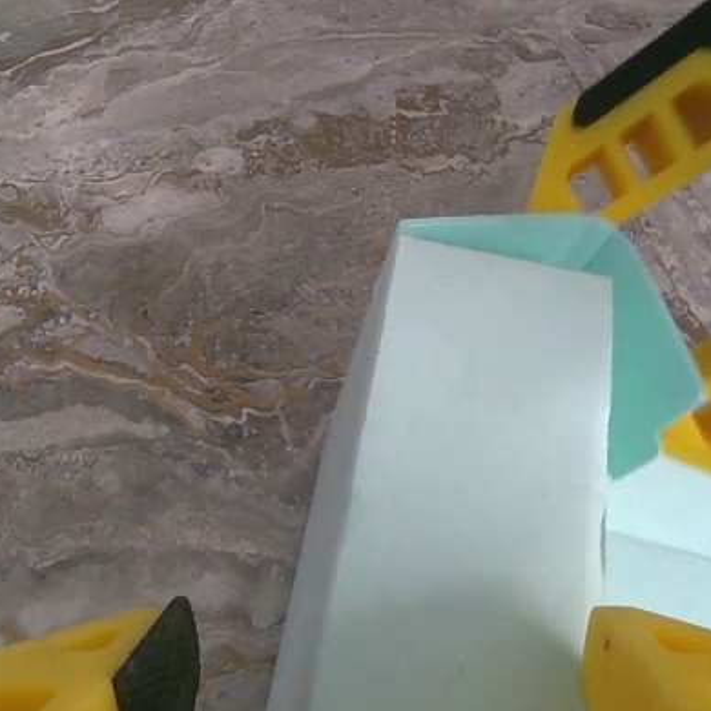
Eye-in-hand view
**In the direction the fingers point, how far is the paper box at (458, 524) ahead of the jaws (m)?**
0.014 metres

**I need to point straight at the paper box at (458, 524). How much left/right, how much up/down (m)?**
right 0.010 metres, then up 0.009 metres

